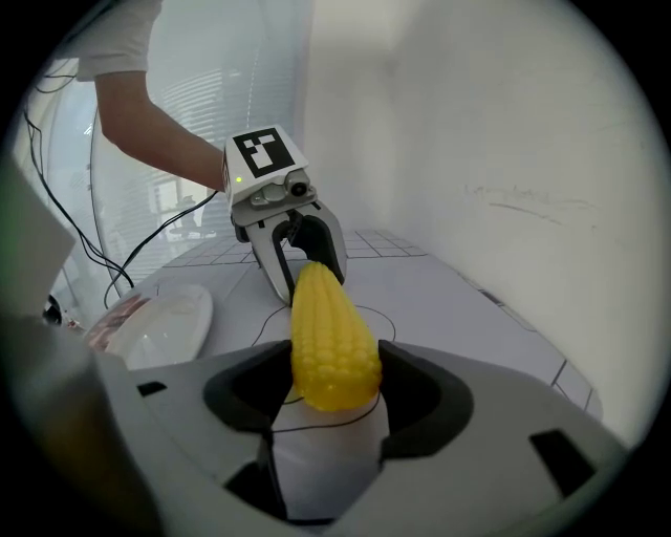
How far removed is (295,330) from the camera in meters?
0.094

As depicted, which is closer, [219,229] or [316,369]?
[316,369]

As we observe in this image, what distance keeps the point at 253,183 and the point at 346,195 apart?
0.358 metres

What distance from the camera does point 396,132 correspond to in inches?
14.37

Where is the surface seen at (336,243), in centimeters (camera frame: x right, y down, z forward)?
(0.0, -2.9, 19.5)

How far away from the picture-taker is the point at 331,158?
0.397 m

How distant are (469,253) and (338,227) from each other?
0.221 meters

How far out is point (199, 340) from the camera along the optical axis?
0.344ft

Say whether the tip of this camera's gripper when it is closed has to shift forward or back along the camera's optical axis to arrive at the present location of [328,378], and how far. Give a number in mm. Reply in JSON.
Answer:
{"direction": "back", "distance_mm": 43}

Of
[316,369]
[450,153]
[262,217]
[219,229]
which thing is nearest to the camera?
[316,369]

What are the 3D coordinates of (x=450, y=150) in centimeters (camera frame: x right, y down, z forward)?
(21.3, -21.6, 21.6)

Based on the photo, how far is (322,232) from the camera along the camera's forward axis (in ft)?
0.641

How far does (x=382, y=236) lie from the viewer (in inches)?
17.01

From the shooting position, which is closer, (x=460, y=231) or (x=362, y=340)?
(x=362, y=340)

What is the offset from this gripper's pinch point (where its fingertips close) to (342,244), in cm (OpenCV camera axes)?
(1.5, -8.1, 9.3)

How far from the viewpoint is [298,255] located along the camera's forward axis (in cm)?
30.1

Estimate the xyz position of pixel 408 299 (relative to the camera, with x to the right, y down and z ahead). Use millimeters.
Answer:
(88, 40, 180)

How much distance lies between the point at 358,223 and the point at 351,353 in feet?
1.500

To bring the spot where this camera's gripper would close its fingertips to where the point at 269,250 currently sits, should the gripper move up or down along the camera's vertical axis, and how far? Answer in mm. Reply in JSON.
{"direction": "up", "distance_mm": 70}

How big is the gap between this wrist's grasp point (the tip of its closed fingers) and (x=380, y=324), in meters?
0.063

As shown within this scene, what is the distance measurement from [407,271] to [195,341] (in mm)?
285

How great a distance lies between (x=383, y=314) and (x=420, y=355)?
96 mm

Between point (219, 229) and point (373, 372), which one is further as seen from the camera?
point (219, 229)

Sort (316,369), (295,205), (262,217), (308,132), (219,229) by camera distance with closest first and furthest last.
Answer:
(316,369) → (262,217) → (295,205) → (308,132) → (219,229)

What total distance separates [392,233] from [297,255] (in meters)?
0.310

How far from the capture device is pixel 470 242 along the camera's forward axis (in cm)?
21.3

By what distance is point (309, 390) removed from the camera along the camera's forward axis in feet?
0.214
